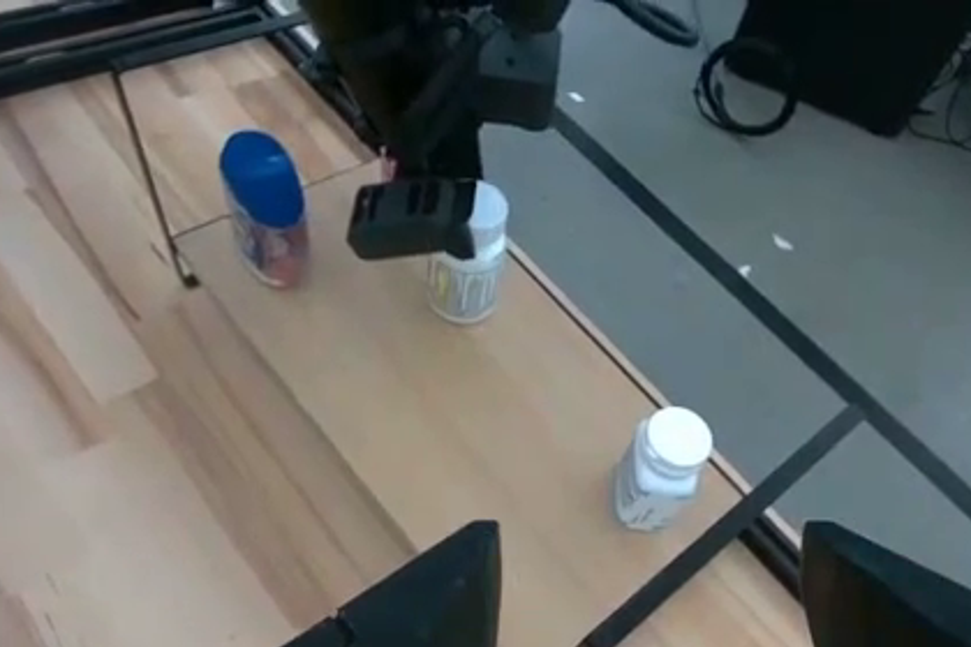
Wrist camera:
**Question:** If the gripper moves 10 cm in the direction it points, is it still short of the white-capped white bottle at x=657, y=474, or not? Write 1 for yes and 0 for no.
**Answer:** 1

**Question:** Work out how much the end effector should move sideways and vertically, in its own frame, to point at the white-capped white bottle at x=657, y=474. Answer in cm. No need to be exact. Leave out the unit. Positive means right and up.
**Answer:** [+3, -13]

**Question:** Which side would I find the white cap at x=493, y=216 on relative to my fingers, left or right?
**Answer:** left

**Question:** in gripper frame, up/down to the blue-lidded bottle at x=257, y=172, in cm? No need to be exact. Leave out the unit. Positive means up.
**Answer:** +4

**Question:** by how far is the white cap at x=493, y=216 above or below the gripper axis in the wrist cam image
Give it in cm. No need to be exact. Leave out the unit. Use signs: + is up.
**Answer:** +1

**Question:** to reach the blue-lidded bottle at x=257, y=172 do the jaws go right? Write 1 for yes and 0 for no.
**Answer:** 0

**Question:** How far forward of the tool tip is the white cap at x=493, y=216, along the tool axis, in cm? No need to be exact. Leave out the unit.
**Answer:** 39

